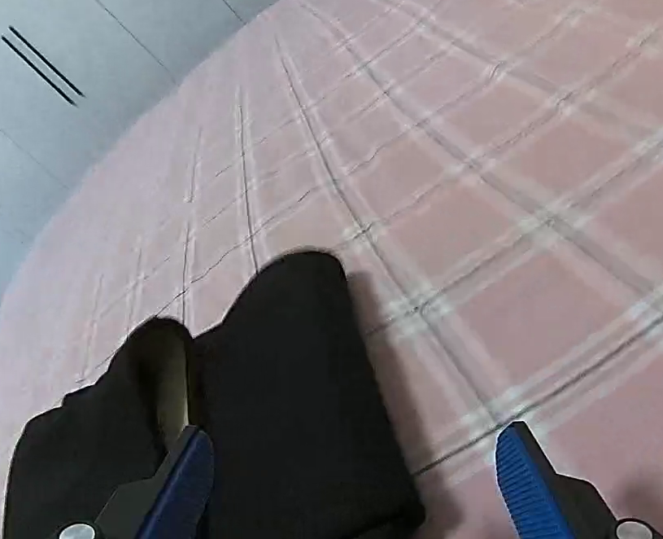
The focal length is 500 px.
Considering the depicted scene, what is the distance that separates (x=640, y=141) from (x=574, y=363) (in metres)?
0.12

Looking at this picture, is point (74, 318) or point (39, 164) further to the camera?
point (39, 164)

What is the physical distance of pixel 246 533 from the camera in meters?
0.17

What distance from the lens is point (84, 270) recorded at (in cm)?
65.6

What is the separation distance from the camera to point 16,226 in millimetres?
2116

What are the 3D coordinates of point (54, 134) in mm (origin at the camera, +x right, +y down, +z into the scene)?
(-1201, -598, 1897)

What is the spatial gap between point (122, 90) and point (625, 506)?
2.13m

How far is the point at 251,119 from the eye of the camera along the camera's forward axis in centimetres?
55.2

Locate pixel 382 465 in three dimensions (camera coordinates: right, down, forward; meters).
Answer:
(0.018, 0.068, 0.165)

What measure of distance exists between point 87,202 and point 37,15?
125.3 centimetres

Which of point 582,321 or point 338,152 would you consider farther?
point 338,152

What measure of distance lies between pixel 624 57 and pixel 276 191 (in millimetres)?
267

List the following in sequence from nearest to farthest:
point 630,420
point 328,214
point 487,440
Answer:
point 630,420, point 487,440, point 328,214

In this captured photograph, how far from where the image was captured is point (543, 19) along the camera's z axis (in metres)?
0.31

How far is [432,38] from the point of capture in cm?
39.5

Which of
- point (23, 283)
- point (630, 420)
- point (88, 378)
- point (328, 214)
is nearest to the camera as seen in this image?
point (630, 420)

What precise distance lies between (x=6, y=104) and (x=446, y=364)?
2.27 meters

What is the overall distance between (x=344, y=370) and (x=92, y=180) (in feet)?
3.75

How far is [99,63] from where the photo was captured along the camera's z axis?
1761mm

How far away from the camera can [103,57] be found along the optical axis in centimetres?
174.9

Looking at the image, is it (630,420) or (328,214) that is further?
(328,214)

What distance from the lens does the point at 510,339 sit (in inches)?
7.18

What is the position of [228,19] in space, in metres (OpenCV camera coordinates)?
(-0.400, -0.972, 1.757)
